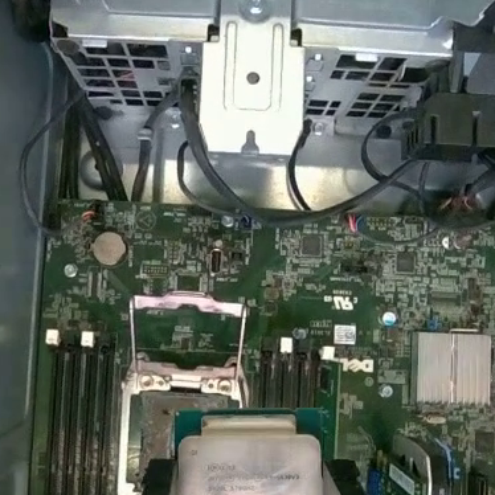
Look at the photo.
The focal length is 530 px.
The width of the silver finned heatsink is 5 cm.
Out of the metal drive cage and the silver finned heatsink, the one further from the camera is the silver finned heatsink.
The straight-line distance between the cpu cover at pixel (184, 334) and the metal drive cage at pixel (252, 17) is 18 cm.
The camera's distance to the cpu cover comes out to 32 cm.
